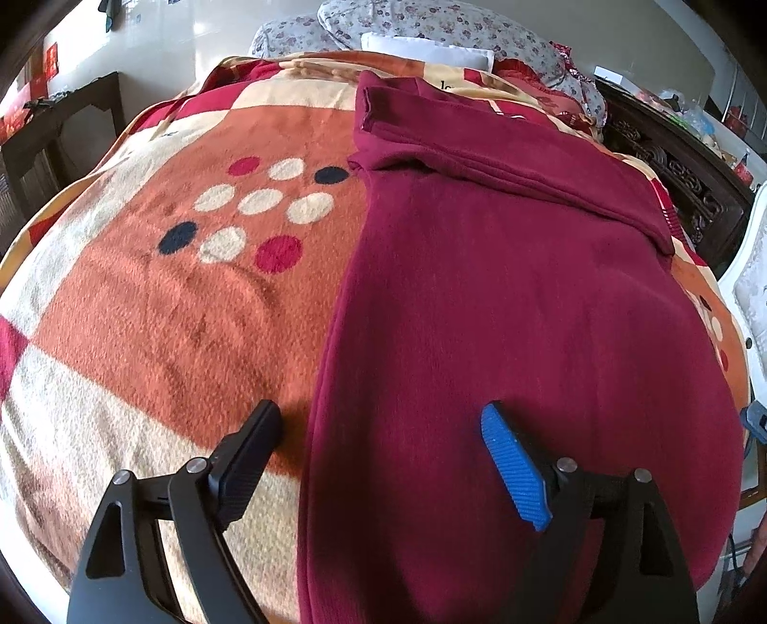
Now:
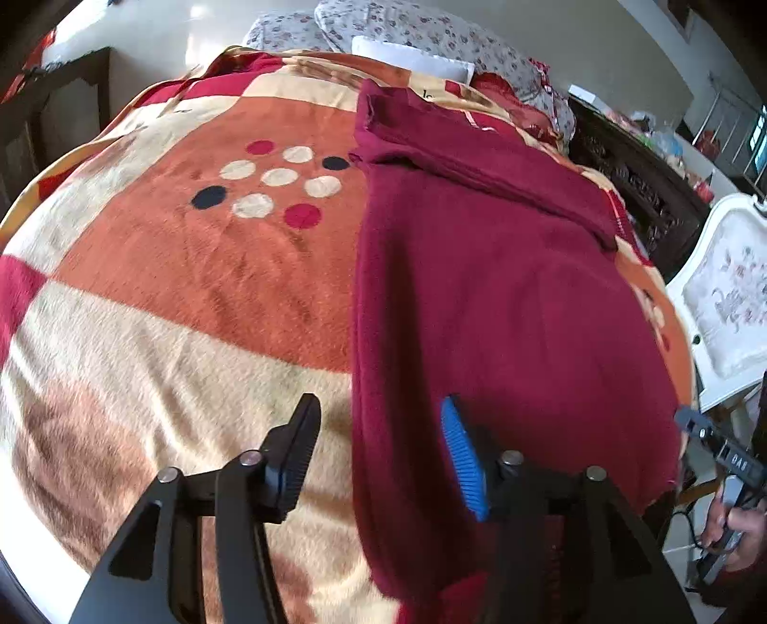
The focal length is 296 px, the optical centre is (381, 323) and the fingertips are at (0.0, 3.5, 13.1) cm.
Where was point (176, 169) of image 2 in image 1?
[150, 205]
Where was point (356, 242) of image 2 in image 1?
[344, 287]
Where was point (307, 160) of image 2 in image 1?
[296, 175]
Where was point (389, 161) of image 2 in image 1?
[394, 166]
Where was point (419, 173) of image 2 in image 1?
[434, 177]
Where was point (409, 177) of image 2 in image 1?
[420, 184]
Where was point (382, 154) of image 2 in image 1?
[384, 158]
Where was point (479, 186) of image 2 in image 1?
[510, 188]
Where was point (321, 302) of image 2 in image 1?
[291, 384]
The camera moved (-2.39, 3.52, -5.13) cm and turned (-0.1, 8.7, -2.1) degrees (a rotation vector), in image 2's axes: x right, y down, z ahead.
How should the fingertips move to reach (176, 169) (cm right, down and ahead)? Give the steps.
Match in image 1: (150, 205)
Lens distortion: too large to triangulate
Estimated depth ≈ 19.4 cm
Right of the camera ≈ -18.9 cm
Down from the camera ≈ -14.1 cm
From the fingertips = (right, down, depth) − fingertips = (-18.9, -14.1, 19.4) − (0.0, 3.5, 13.1) = (-18.9, -17.6, 6.3) cm
Between the fingers? no
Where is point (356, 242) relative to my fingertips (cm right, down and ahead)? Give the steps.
Match in image 1: (344, 287)
Lens distortion: small
Without the rotation = (344, 287) rotated by (0.1, -8.7, 2.1) degrees = (299, 283)
Parallax in x = 299 − 356 = -57 px
Pixels from centre = 299 − 381 = -82 px
Depth = (focal length × move right − pixels from centre × move ahead) ÷ parallax = (296 × (-2.39) − (-82) × (-5.13)) ÷ (-57) = (-707.44 − 420.66) ÷ (-57) = -1128.1 ÷ (-57) = 19.8 cm
Right of the camera ≈ -1.7 cm
Down from the camera ≈ -5.6 cm
From the fingertips = (right, down, depth) − fingertips = (-1.7, -5.6, 19.8) − (0.0, 3.5, 13.1) = (-1.7, -9.1, 6.7) cm
Between the fingers? no
